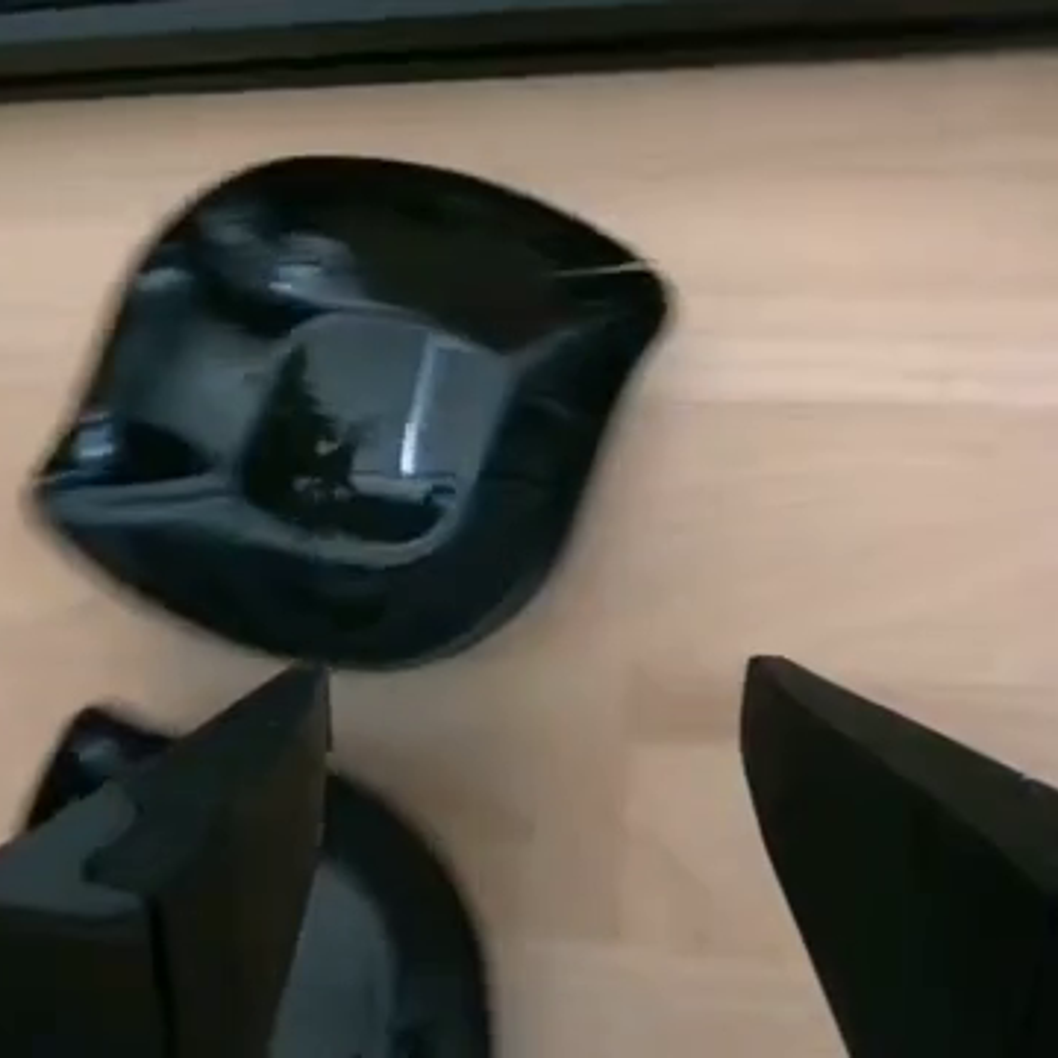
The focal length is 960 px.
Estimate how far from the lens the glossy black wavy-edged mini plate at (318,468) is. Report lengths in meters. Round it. That's 0.15 m.
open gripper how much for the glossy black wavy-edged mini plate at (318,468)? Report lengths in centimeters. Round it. 8 cm, roughly.
